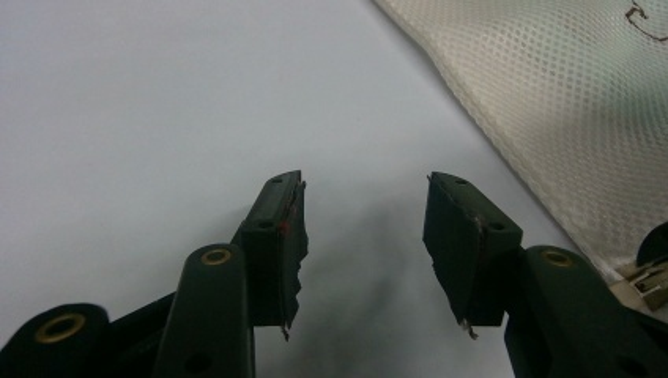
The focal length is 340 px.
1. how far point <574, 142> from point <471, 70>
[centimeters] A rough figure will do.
~6 centimeters
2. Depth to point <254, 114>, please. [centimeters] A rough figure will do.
It's 15 centimeters away.
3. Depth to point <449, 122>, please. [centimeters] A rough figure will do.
The depth is 16 centimeters.
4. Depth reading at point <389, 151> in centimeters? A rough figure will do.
The camera is 15 centimeters from point <389, 151>.
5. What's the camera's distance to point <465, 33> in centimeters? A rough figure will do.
I'd say 17 centimeters.
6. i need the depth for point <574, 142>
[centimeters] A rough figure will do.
Point <574, 142> sits about 16 centimeters away.
